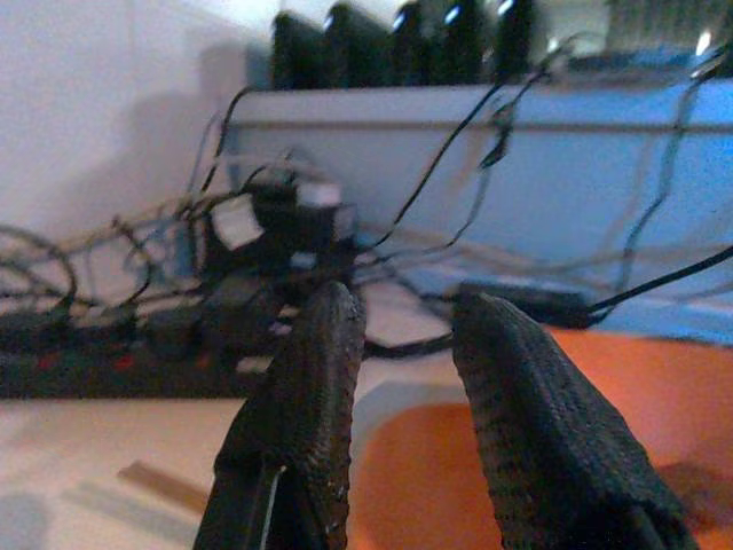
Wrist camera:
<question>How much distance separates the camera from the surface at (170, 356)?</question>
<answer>33.5 cm</answer>
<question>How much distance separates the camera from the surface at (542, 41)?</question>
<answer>51.0 cm</answer>
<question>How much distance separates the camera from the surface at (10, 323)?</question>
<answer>33.7 cm</answer>
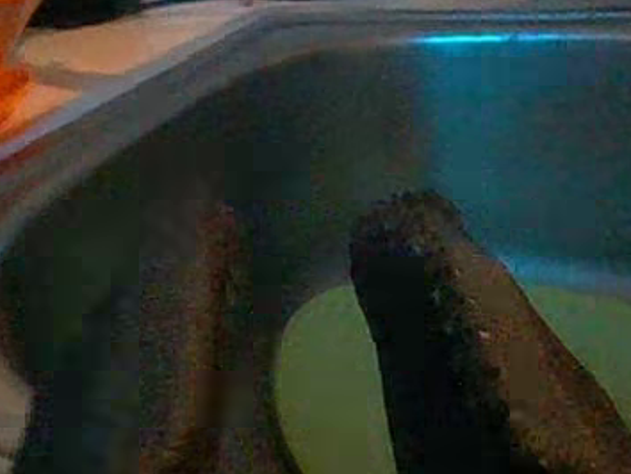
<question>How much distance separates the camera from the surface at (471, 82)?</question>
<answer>43.0 cm</answer>
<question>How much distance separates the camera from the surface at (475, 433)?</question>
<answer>6.8 cm</answer>
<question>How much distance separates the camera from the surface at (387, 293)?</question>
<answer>8.9 cm</answer>
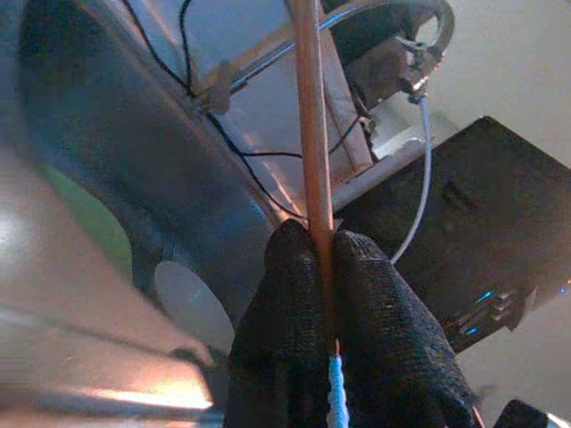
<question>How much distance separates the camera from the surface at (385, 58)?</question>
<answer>61.1 cm</answer>
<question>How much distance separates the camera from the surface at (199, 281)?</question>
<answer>56.0 cm</answer>
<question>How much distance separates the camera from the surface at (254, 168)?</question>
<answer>70.5 cm</answer>
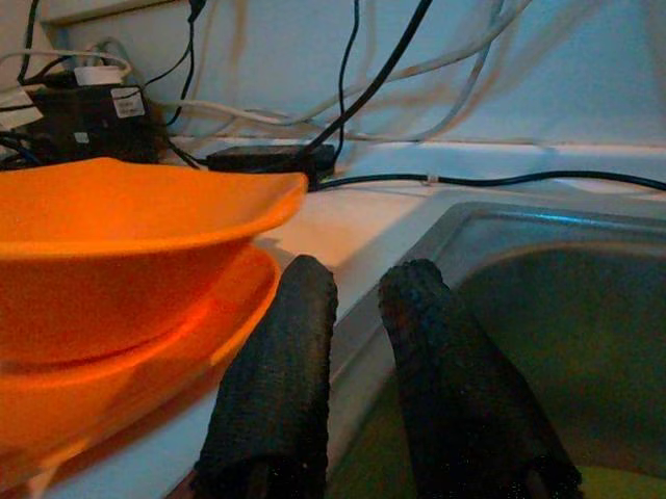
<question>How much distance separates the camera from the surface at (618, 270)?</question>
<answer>25.7 cm</answer>
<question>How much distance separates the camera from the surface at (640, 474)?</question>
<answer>28.3 cm</answer>
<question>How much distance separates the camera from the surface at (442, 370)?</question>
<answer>6.6 cm</answer>
